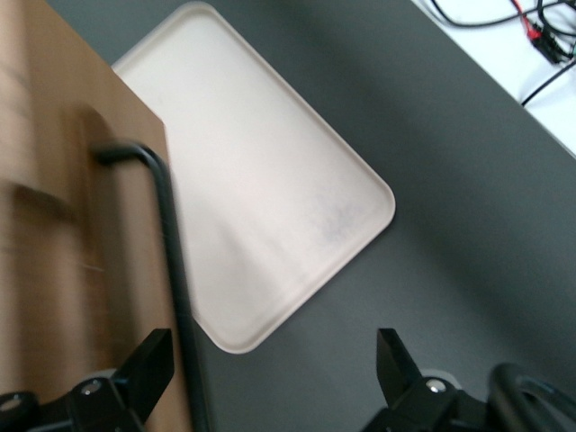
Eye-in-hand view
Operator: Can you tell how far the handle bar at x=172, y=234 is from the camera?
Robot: 18.7 centimeters or so.
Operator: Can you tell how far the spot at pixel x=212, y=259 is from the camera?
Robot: 41.9 centimeters or so.
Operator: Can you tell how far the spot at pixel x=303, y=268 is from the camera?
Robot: 41.1 centimeters or so.
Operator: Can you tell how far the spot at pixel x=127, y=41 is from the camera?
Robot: 46.2 centimeters or so.
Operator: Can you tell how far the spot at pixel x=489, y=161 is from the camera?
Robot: 41.1 centimeters or so.
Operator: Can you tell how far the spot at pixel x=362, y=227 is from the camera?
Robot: 41.2 centimeters or so.
